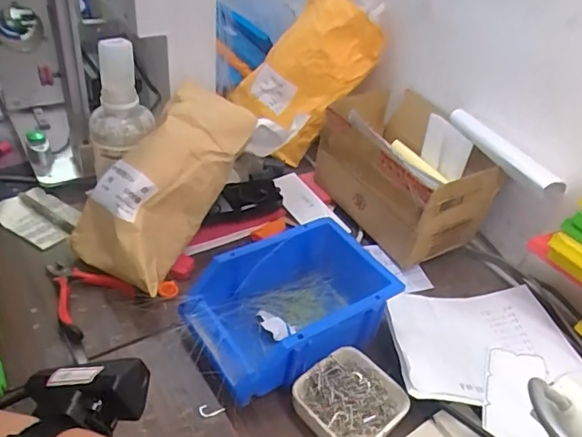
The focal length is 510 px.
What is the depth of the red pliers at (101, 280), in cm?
52.5
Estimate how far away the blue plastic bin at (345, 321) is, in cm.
49.7
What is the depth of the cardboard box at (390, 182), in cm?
65.1
